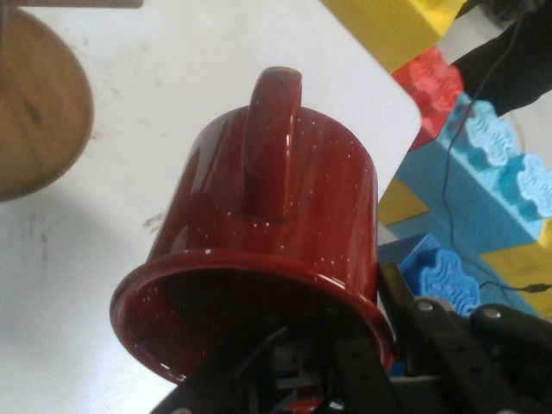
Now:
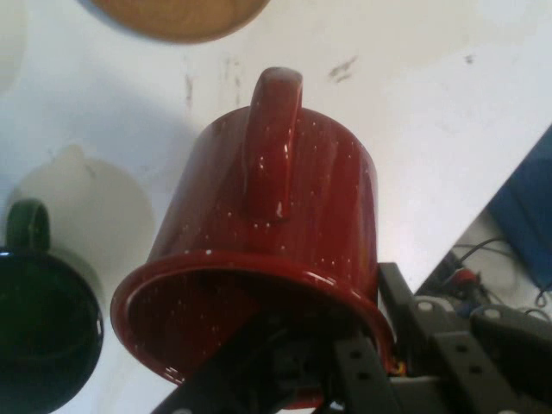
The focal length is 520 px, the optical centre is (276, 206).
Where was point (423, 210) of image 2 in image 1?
hidden
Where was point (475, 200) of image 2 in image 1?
hidden
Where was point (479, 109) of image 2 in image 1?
hidden
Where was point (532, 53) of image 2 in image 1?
hidden
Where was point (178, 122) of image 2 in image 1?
out of view
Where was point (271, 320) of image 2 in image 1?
on the gripper
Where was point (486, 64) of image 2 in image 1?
hidden
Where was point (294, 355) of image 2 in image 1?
moved
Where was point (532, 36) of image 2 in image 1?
hidden
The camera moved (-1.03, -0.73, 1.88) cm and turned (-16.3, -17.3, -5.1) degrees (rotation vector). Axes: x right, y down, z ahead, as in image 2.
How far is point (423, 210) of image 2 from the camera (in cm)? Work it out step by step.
Same point in image 1: hidden, so can't triangulate
Depth ≈ 39.6 cm
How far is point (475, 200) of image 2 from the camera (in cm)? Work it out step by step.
Same point in image 1: hidden, so can't triangulate
Depth ≈ 40.5 cm
